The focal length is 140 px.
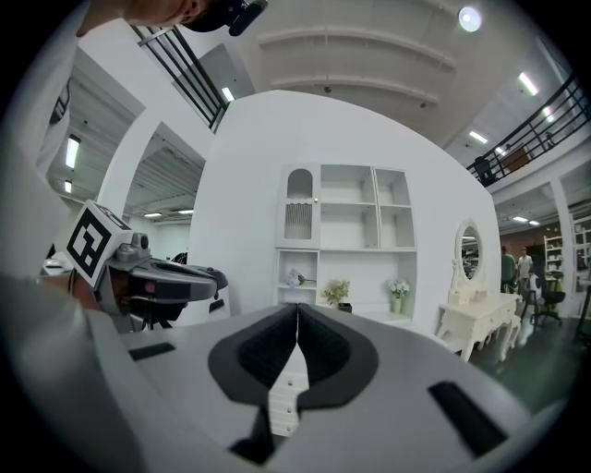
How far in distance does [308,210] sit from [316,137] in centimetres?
97.7

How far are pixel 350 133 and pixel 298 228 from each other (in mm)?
1271

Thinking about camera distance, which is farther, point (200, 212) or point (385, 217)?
point (200, 212)

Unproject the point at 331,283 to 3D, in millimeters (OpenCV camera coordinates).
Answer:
(256, 351, 1016)

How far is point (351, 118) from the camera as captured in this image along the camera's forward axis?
1.32 metres

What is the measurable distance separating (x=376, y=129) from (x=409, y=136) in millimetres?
443

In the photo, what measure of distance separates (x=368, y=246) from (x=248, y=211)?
1093 mm

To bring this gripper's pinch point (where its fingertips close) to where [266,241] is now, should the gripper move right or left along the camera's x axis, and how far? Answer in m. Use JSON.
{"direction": "left", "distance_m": 0.271}

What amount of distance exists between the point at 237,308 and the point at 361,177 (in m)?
1.61

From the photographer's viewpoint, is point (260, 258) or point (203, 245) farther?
point (203, 245)

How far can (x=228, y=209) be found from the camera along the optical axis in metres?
1.31

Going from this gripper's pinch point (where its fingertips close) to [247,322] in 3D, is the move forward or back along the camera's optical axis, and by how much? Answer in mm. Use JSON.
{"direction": "back", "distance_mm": 37}

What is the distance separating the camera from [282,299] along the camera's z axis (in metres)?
1.03

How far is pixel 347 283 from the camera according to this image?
1.04 meters

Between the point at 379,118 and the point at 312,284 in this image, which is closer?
the point at 312,284

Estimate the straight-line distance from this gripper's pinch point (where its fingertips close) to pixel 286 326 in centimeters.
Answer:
2.1

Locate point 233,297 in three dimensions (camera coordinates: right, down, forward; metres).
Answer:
(-0.604, 0.557, 1.168)

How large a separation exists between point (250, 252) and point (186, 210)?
3.77m

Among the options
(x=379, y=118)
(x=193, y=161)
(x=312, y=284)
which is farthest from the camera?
(x=193, y=161)

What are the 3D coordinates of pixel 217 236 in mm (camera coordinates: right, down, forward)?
(-812, -10, 1288)

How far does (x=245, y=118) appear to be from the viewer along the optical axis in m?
1.54

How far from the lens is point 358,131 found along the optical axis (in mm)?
1269

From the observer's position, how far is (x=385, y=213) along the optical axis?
1.03 m

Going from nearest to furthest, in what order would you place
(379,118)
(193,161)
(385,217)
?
1. (385,217)
2. (379,118)
3. (193,161)

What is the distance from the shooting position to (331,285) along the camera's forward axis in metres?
1.01

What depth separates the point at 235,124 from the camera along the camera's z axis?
1.55m

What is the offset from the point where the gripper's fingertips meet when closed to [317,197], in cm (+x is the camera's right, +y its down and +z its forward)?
(13.9, -32.9, 83.6)
